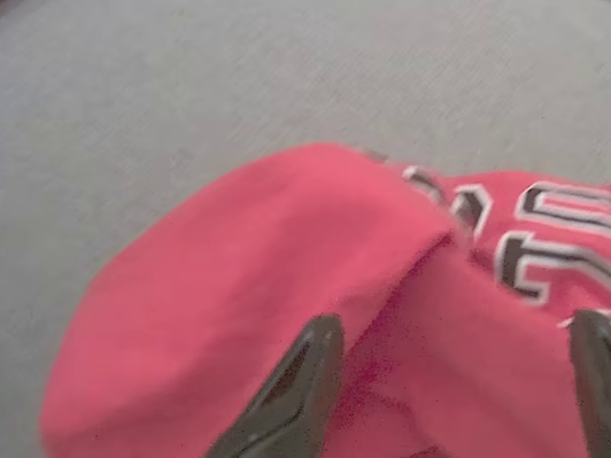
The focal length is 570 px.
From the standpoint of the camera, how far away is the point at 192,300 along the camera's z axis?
16.8 centimetres

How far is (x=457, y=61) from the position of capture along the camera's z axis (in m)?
0.324

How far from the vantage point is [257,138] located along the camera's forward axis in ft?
1.044

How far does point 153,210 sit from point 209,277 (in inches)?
5.79

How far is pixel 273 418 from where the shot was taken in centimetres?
8.3

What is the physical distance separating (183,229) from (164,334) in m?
0.033

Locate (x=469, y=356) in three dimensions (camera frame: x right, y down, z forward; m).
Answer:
(0.044, 0.035, 0.147)

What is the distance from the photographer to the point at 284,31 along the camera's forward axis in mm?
369

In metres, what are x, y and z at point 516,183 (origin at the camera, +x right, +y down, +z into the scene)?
(0.084, -0.019, 0.221)

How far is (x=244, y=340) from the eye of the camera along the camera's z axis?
0.159 metres

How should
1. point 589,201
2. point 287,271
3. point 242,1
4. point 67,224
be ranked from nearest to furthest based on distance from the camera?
1. point 287,271
2. point 589,201
3. point 67,224
4. point 242,1

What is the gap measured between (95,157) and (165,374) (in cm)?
20.5

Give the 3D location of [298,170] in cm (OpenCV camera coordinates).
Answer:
(-0.2, -1.6, 16.8)

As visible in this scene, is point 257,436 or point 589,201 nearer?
point 257,436

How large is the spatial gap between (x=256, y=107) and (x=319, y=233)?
188mm

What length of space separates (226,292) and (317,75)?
8.16 inches

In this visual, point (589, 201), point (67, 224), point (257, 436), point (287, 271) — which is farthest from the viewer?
point (67, 224)

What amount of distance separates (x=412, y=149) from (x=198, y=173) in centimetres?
11.0

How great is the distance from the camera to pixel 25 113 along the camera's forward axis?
373 mm

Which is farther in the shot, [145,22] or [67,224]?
[145,22]

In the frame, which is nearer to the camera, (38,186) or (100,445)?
(100,445)

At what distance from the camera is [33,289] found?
0.301 meters

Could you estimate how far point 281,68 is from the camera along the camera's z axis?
34.9 cm
